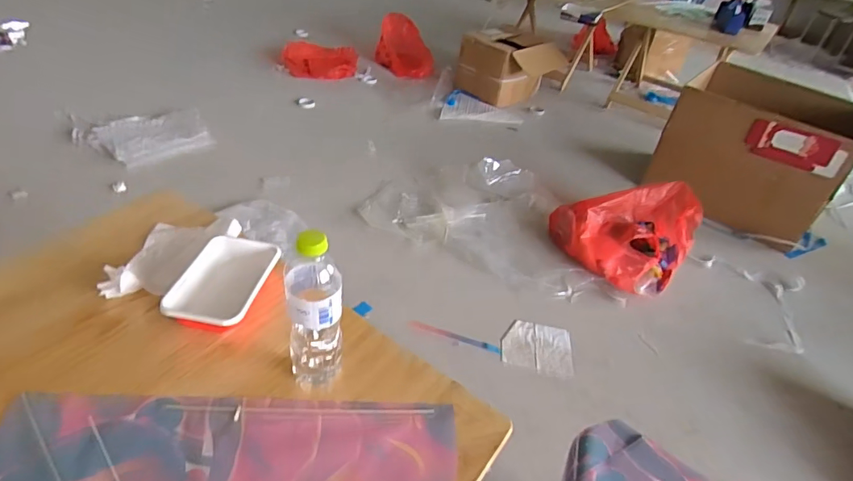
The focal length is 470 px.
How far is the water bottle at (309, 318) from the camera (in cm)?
59.8
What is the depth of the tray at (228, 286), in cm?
72.6
